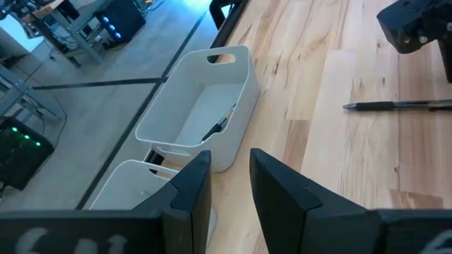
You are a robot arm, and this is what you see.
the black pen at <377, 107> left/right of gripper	right
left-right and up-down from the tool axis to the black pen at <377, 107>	right 20.7 cm, down 4.2 cm
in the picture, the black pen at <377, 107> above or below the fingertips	above
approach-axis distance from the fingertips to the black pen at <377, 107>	20.6 cm
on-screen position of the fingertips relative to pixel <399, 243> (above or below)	above
